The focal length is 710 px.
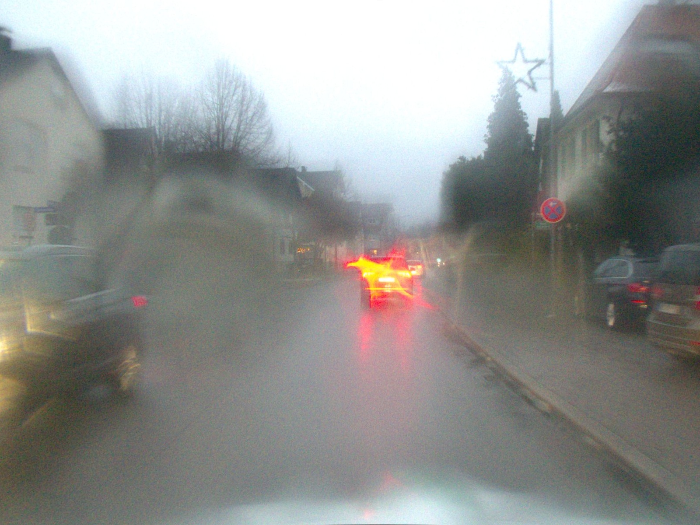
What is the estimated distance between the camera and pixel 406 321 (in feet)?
75.3

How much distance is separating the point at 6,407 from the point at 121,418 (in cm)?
176

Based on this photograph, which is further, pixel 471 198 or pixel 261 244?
pixel 261 244

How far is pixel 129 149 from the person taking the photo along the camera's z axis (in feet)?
86.3

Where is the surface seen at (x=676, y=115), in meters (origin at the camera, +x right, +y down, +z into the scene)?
(7.79, -3.35, 16.55)

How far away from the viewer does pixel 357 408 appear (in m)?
7.39

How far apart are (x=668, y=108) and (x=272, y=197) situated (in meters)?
25.1

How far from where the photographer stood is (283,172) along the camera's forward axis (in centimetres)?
4017

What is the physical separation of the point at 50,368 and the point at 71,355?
1.49 feet

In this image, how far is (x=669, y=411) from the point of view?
22.6 feet

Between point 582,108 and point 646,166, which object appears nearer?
point 646,166

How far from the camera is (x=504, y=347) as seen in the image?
39.4 feet

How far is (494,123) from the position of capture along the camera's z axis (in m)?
56.2

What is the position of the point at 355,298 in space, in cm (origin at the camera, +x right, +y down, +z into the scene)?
(19, 112, 2312)

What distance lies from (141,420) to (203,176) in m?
23.3

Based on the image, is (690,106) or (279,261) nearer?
(690,106)

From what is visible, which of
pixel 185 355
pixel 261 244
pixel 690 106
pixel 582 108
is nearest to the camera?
pixel 185 355

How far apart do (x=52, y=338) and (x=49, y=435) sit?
753 mm

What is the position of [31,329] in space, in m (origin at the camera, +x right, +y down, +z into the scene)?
(-2.53, 0.51, 5.74)

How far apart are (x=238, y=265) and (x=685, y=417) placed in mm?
53860

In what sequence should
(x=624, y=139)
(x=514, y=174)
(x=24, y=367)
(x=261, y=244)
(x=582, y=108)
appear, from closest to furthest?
(x=24, y=367), (x=624, y=139), (x=582, y=108), (x=514, y=174), (x=261, y=244)

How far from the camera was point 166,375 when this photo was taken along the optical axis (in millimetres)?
9493

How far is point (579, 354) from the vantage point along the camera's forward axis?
35.5 feet
